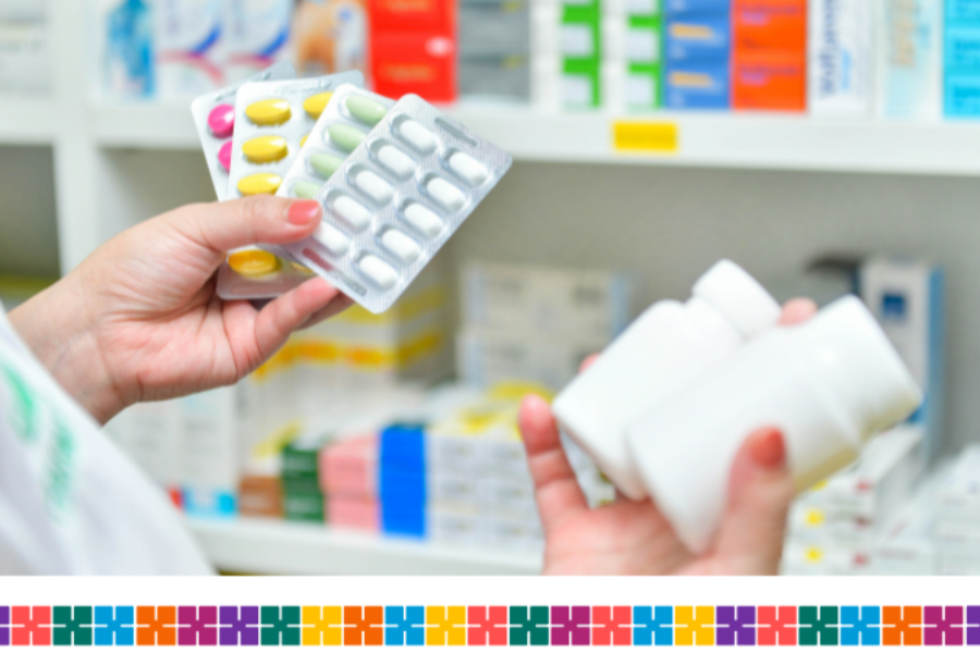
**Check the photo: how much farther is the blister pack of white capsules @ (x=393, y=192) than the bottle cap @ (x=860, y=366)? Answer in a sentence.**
Along the depth axis, the blister pack of white capsules @ (x=393, y=192) lies beyond the bottle cap @ (x=860, y=366) by 12.8 cm.

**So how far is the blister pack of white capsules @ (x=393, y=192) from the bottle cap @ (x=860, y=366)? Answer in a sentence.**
The straight-line distance between the blister pack of white capsules @ (x=393, y=192) and the bottle cap @ (x=860, y=366) is 21.5 cm.

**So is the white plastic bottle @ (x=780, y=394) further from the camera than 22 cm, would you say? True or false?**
true

